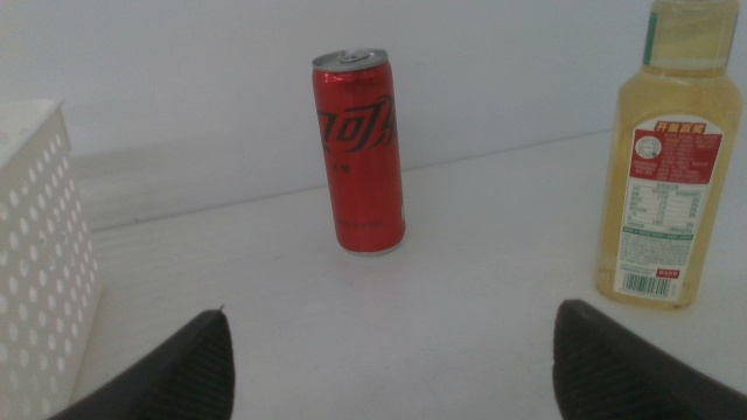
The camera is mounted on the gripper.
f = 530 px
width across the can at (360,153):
5.2 centimetres
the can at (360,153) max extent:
14.9 centimetres
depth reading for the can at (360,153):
36.3 centimetres
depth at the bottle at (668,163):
28.7 centimetres
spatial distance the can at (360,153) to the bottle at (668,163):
18.6 centimetres
